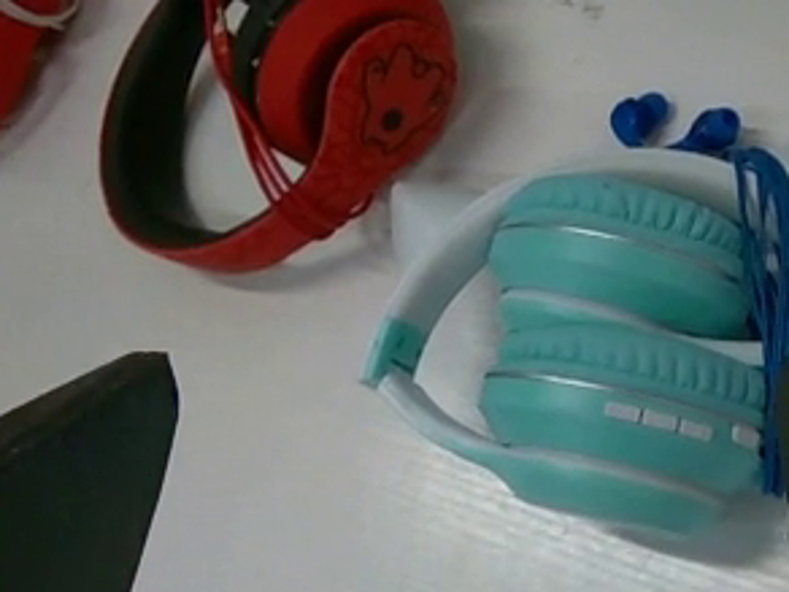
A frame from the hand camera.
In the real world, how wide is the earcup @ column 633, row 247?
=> Roughly 3.6 centimetres.
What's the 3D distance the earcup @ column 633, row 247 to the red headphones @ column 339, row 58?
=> About 14.8 centimetres.
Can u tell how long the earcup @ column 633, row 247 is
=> About 7.6 centimetres, I think.
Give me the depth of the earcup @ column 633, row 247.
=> Looks like 30.9 centimetres.
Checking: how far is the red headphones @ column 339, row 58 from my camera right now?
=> 39.4 centimetres.
